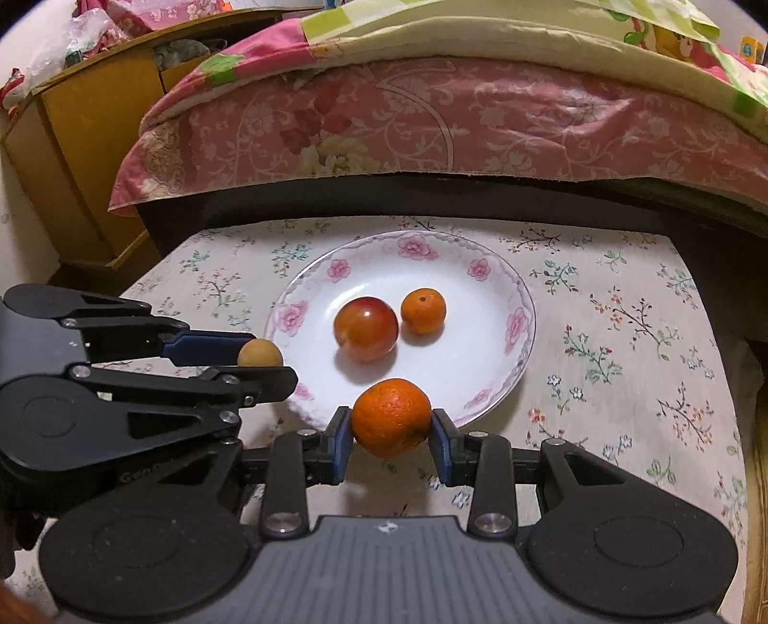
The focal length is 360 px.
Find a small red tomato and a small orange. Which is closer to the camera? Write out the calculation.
Small red tomato: at (366, 330), depth ~ 21.5 cm
Small orange: at (393, 412), depth ~ 13.0 cm
Compare the depths: 13.0 < 21.5
Answer: small orange
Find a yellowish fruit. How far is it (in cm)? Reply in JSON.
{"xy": [259, 352], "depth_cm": 17.2}
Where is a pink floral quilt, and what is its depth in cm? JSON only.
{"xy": [444, 115], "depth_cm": 26.8}
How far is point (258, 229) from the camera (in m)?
0.379
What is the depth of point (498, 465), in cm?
8.1
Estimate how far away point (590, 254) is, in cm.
27.7
